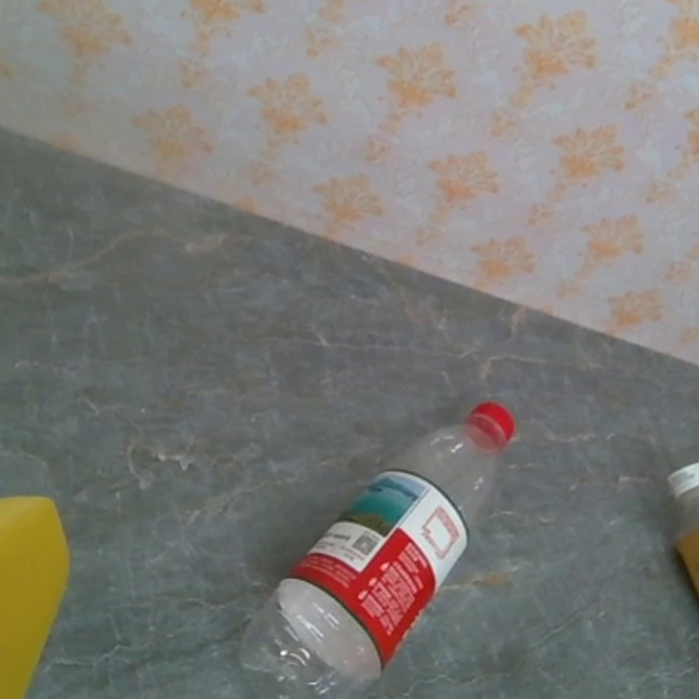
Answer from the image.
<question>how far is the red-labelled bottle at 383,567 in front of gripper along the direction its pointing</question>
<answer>19.3 cm</answer>
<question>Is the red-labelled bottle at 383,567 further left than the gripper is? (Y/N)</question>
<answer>Y</answer>
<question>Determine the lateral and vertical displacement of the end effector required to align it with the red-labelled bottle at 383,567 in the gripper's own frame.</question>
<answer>left by 1.8 cm, down by 22.6 cm</answer>
